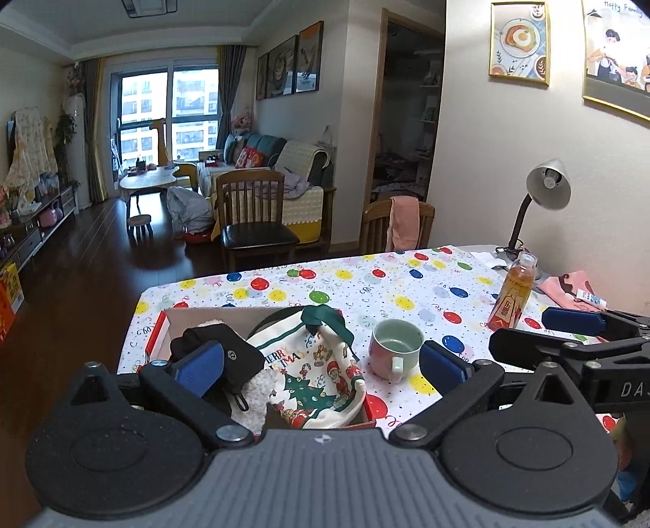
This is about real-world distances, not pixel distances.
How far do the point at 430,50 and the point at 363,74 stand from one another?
4.580ft

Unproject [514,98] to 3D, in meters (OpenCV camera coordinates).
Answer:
(0.766, -0.689, 0.890)

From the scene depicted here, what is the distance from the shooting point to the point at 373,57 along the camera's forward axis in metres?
1.93

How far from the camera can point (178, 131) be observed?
13.258 ft

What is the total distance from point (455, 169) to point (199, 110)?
13.917 ft

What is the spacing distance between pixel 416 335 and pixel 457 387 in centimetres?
43.8

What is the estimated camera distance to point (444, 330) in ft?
1.99

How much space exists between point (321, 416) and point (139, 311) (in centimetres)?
48.5

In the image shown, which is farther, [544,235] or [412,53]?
[412,53]

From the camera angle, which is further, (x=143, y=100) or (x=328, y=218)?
(x=143, y=100)

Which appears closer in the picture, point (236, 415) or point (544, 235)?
point (236, 415)

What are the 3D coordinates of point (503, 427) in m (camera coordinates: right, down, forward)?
(0.040, 0.034, 0.052)

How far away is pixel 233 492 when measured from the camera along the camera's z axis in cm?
4.1

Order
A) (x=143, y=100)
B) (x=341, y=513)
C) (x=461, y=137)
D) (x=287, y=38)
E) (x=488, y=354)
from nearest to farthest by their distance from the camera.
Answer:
(x=341, y=513)
(x=488, y=354)
(x=461, y=137)
(x=287, y=38)
(x=143, y=100)

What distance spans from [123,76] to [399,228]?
184.99 inches

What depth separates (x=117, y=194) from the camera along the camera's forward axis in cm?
382.1

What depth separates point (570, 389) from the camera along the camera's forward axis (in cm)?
6.2

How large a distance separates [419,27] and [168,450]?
2.97m

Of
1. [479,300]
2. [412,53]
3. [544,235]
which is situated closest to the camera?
[479,300]

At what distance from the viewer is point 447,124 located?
1253 millimetres

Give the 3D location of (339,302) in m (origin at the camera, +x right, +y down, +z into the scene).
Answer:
(0.039, 0.067, 0.673)

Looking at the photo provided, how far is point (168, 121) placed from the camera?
387.2 cm

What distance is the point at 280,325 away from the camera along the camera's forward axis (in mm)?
415
